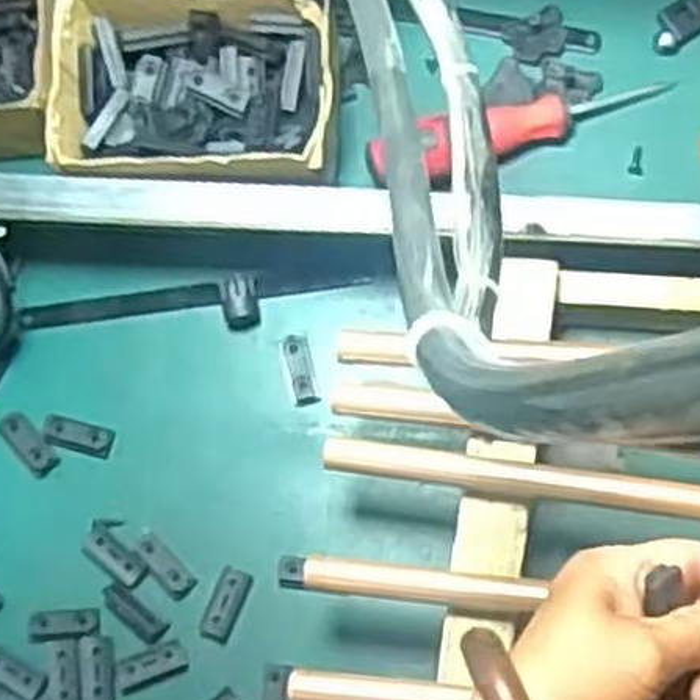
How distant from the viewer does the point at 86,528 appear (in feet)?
1.934

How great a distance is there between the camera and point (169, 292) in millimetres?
613

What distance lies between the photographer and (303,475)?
57.5 centimetres

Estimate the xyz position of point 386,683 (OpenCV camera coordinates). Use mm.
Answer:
(16, 152, 493)

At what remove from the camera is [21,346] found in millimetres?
618

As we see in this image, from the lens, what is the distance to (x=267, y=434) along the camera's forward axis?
0.584 m

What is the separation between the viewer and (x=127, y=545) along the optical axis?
1.913ft

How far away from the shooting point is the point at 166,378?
0.607 m

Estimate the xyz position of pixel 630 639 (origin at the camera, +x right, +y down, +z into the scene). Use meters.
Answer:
(0.099, 0.102, 0.374)

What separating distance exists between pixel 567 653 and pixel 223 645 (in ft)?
0.777

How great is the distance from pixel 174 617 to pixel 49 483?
3.89 inches

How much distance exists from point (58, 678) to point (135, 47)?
1.078ft

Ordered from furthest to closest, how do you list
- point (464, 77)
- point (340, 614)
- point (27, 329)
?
point (27, 329), point (340, 614), point (464, 77)

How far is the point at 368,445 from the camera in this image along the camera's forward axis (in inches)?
20.53

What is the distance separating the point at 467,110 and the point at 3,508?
1.130 ft

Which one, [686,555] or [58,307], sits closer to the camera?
[686,555]

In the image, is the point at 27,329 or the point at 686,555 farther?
the point at 27,329

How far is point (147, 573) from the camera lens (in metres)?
0.575

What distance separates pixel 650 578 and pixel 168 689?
0.276m

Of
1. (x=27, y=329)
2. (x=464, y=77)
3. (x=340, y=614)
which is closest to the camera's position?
(x=464, y=77)

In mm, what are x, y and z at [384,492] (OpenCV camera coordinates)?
(18, 74, 568)

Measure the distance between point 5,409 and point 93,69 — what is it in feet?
0.597
